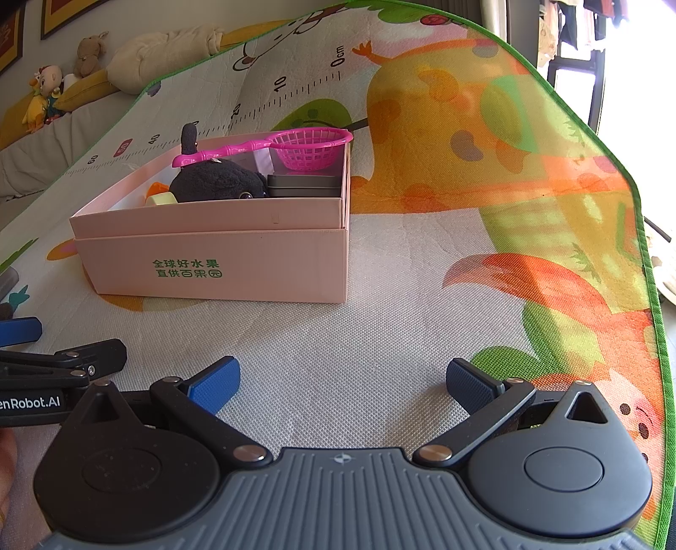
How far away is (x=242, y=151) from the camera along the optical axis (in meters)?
0.23

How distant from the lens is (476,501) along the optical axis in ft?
0.13

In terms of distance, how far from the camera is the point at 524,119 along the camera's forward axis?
0.29 m

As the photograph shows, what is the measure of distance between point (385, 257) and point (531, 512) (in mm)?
213

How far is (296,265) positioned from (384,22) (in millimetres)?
437

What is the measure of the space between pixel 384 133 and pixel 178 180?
9.24 inches

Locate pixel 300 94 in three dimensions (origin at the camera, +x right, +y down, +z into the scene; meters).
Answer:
(-0.060, -0.273, 0.393)

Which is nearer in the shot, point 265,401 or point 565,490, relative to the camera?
point 565,490

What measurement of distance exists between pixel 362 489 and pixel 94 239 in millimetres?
221

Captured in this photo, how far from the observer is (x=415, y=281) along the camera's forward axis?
0.21 m

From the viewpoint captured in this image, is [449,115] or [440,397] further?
[449,115]

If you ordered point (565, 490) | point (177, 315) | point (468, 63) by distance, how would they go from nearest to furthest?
point (565, 490) → point (177, 315) → point (468, 63)

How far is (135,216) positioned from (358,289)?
0.15 metres

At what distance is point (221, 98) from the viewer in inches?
19.29

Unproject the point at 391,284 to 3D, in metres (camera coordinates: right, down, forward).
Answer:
(0.033, 0.000, 0.212)

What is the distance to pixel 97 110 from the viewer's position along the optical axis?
2.422 ft

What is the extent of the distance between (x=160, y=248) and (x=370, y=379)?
14.4 centimetres

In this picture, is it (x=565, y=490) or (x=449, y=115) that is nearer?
(x=565, y=490)

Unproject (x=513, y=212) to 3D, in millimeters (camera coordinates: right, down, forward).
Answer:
(173, -73, 279)

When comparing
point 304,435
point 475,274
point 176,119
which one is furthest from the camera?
point 176,119

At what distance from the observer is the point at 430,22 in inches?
12.74

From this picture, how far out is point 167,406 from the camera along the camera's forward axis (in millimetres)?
68

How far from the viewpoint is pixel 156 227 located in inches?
6.34
